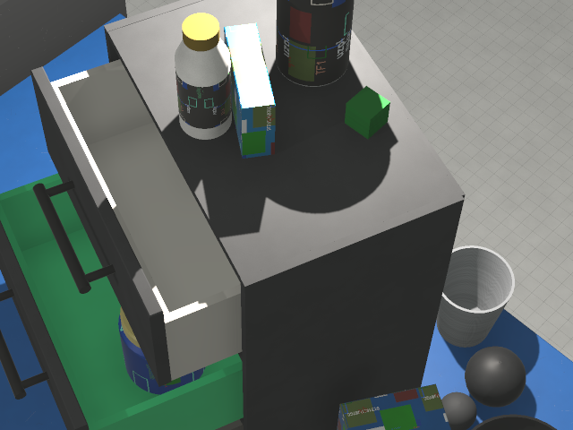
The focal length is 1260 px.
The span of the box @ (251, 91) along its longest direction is 11.2 cm.
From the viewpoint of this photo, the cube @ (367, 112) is 107.8 cm away.
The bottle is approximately 4.4 cm in width.
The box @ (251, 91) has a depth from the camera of 103.7 cm.
